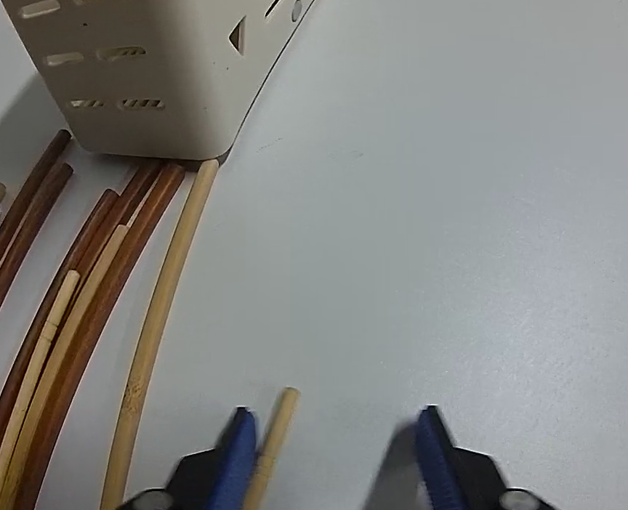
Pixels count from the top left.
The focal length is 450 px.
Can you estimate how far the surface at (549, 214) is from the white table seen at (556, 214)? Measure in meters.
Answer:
My estimate is 0.003 meters.
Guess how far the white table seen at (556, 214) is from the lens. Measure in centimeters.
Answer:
I'd estimate 15.7 centimeters.
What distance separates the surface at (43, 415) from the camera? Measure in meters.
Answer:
Maybe 0.126 meters.
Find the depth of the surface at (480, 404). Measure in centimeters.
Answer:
12.3 centimeters, roughly.
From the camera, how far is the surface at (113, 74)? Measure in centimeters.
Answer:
Somewhere near 13.7 centimeters.
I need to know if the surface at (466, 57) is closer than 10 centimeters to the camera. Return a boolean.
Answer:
false
